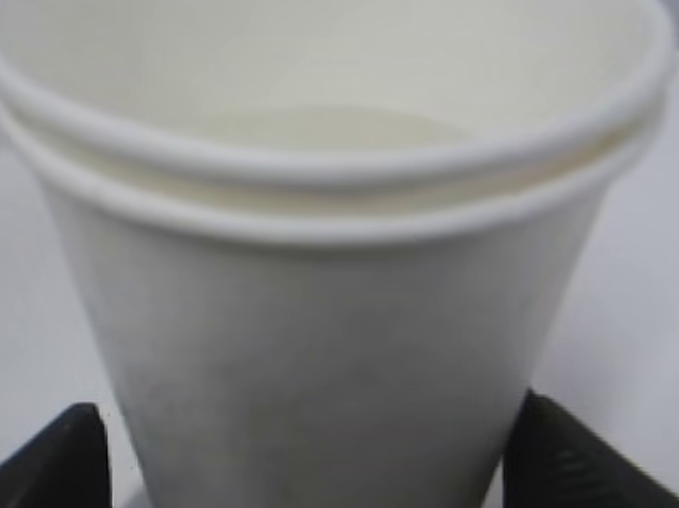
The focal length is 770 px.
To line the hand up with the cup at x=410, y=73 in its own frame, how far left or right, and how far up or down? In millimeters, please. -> right: 18 mm, up: 53 mm
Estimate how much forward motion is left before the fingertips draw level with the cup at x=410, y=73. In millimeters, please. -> 28 mm
